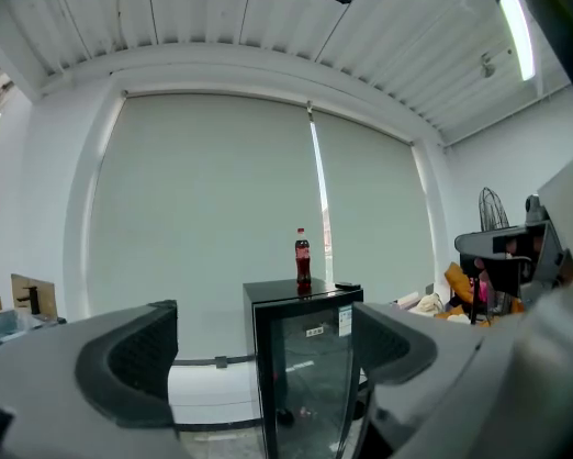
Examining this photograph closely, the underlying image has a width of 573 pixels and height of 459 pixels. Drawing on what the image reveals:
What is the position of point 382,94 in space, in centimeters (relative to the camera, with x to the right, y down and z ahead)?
(116.5, -156.0, 149.1)

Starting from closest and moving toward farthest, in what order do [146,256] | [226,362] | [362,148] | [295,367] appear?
[295,367]
[146,256]
[226,362]
[362,148]

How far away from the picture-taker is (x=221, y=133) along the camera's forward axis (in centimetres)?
106.1

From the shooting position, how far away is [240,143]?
110.4 centimetres

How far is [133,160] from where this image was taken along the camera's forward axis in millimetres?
811

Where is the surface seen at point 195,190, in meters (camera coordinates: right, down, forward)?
(-0.579, -0.253, 0.953)

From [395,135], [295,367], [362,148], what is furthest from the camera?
[395,135]

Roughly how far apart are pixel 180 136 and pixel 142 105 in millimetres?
534

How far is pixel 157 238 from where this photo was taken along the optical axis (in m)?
0.832

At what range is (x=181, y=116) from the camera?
966 mm

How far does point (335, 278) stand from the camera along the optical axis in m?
1.224

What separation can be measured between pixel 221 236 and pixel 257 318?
26.94 inches

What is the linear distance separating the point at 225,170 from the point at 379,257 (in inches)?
57.98

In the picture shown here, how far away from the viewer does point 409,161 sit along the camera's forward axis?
6.266 feet

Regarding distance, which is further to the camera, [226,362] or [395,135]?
[395,135]

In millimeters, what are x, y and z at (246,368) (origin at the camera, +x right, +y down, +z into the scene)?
(-247, 935, 896)

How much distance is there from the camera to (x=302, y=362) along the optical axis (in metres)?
0.432

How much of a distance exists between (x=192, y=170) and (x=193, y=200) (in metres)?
0.212

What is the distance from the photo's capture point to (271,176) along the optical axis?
115.2 cm

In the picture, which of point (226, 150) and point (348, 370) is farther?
point (226, 150)

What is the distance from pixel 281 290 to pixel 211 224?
0.634 metres

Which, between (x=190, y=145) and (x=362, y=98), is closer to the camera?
(x=190, y=145)

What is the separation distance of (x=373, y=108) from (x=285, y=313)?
215.4cm
